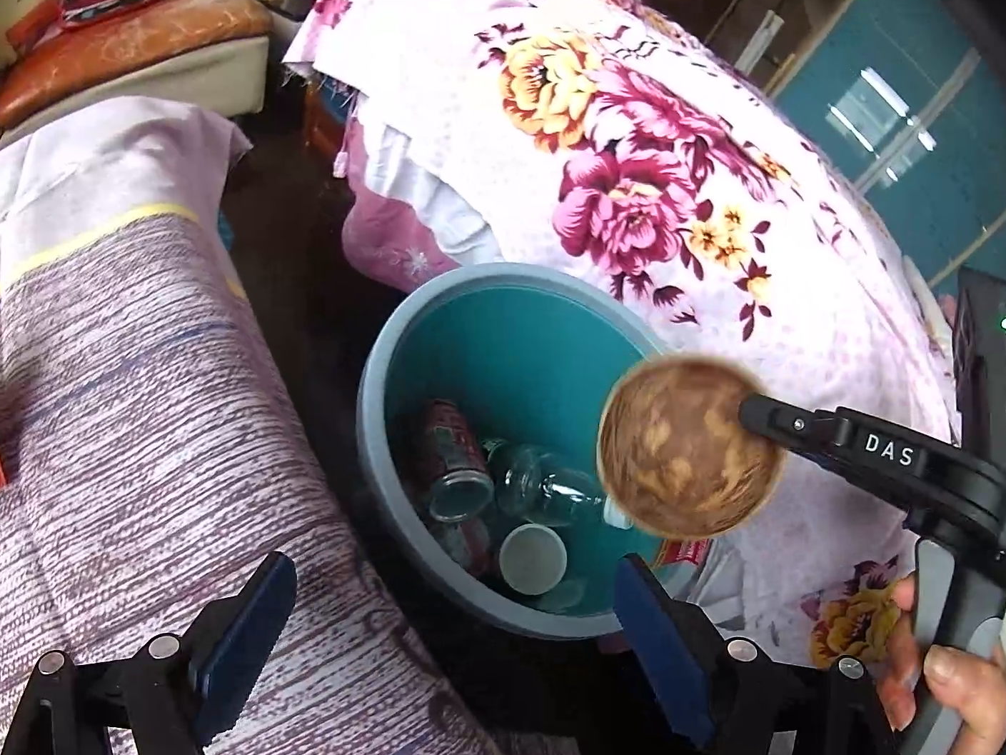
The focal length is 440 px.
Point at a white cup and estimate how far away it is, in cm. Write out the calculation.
Position in the image: (532, 559)
Edges: (501, 575), (564, 543)
Span in the image = √((564 − 501)² + (575 − 543)²) = 71 px
True span ≈ 5.9 cm
Distance = focal length × true span / span in the image = 440 × 5.9 / 71 = 36.6 cm
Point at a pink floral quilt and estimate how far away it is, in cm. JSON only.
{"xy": [642, 143], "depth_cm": 24.0}
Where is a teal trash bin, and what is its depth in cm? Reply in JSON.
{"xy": [506, 315], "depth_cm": 30.5}
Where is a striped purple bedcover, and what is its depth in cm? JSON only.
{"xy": [163, 479], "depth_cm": 12.2}
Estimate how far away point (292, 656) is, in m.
0.114
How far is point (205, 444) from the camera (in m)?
0.129
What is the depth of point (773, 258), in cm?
21.5
